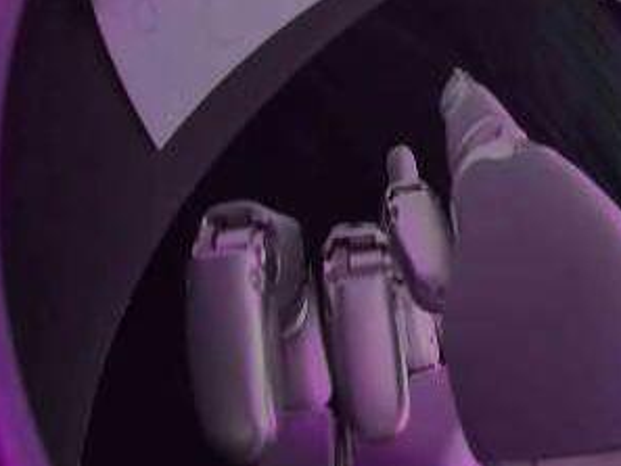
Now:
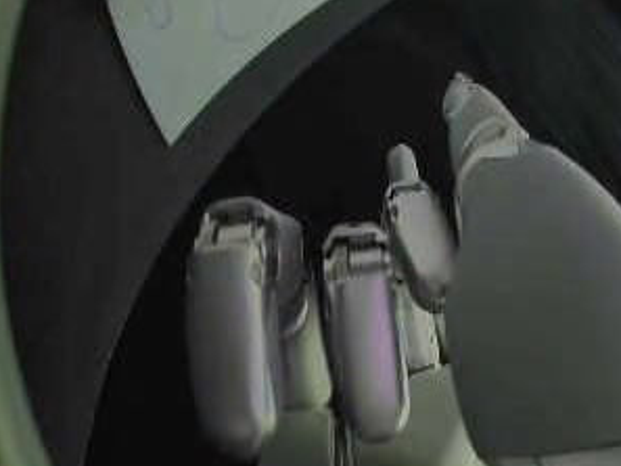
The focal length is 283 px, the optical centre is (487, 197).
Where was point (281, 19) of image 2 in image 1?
[270, 21]
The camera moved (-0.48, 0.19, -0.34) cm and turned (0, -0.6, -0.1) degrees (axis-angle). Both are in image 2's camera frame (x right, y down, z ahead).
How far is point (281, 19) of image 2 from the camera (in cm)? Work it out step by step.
Same point in image 1: (270, 21)
Lens distortion: too large to triangulate
Estimated depth ≈ 17.6 cm
